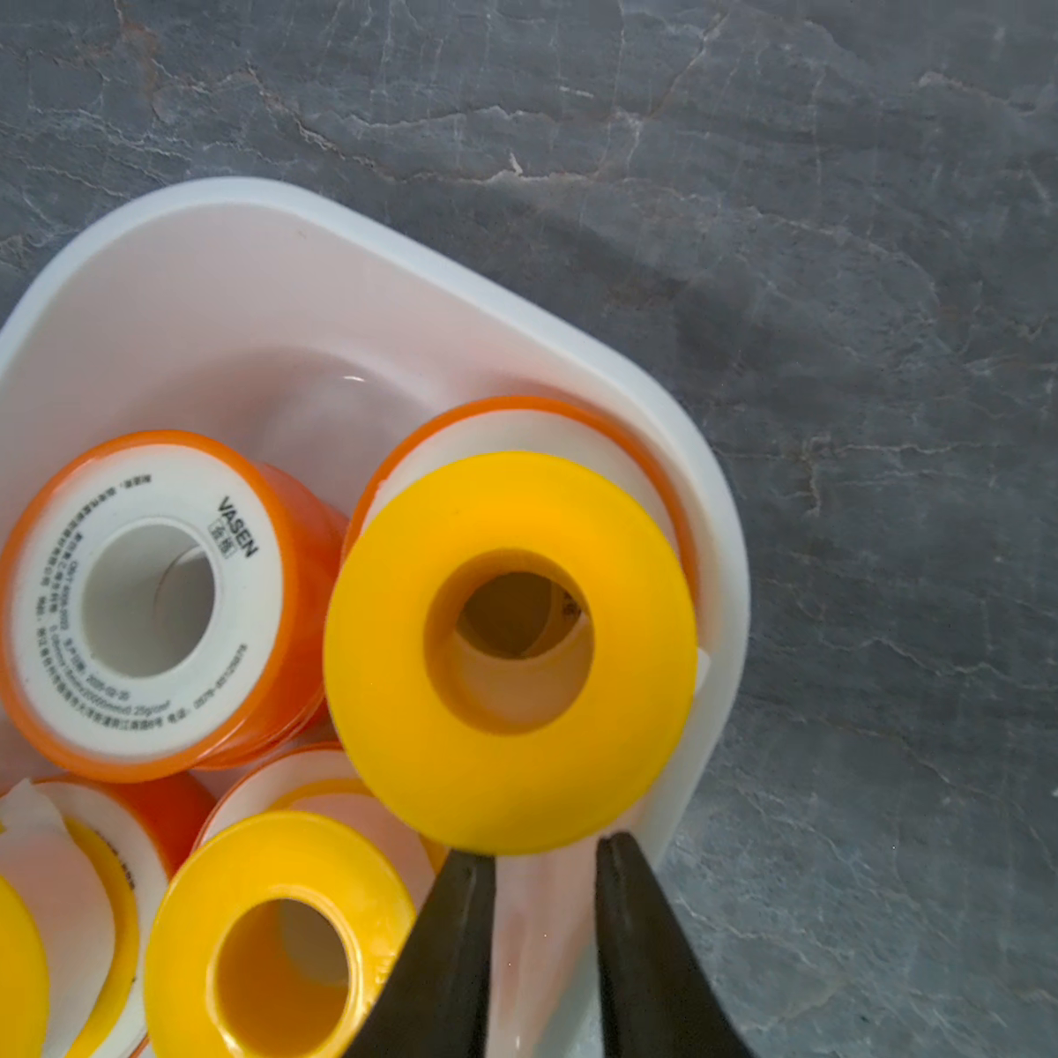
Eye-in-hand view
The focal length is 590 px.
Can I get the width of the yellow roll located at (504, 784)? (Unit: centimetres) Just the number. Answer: 5.8
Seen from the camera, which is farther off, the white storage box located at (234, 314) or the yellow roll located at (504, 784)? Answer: white storage box
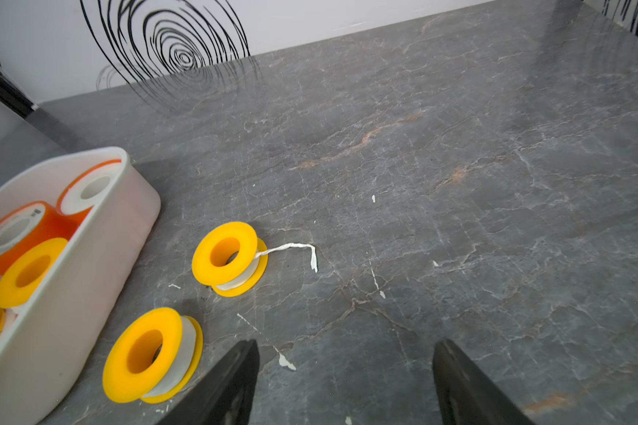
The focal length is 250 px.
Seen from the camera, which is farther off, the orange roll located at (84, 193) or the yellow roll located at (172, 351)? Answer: orange roll
